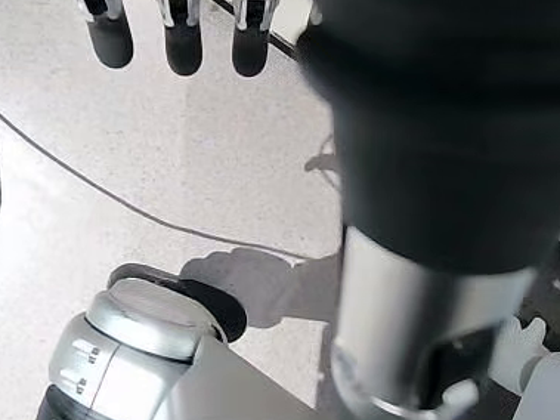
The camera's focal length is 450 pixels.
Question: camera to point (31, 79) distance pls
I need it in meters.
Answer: I'd say 0.578 meters.

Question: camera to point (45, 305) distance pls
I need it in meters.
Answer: I'd say 0.552 meters.

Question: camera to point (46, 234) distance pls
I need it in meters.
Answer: I'd say 0.562 meters.

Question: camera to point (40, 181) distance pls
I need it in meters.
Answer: I'd say 0.567 meters.

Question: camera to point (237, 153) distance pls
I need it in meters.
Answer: I'd say 0.648 meters.

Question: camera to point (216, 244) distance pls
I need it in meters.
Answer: I'd say 0.628 meters.

